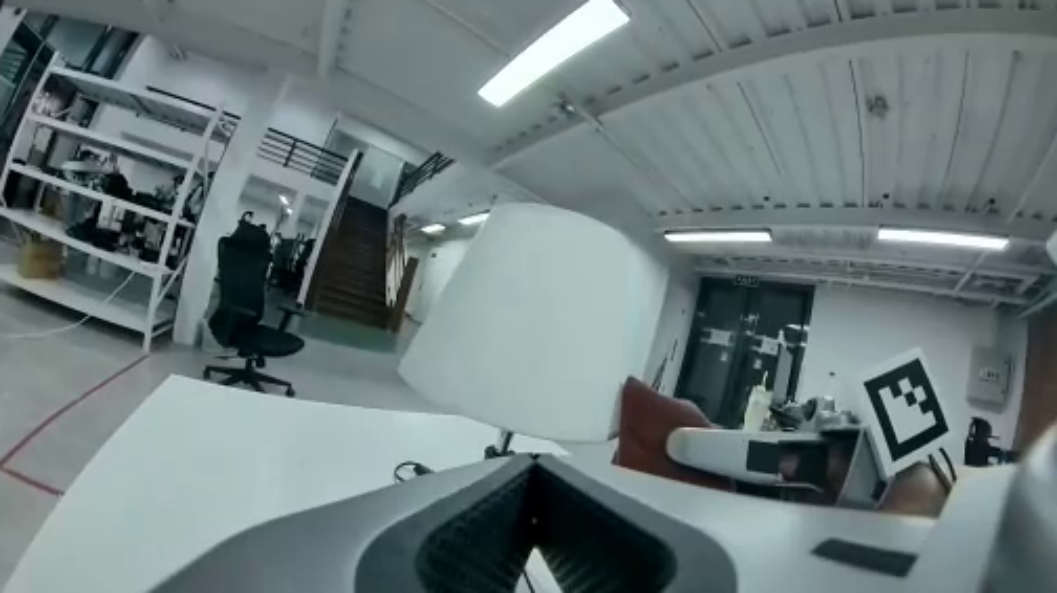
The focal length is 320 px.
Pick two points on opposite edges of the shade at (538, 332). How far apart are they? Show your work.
Real size ≈ 17.3 cm
Opposite edges: (491, 424), (595, 223)
Size in the image = √((595 - 491)² + (424 - 223)²) = 226 px
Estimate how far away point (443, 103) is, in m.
2.79
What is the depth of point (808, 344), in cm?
330.3
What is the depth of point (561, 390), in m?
0.22
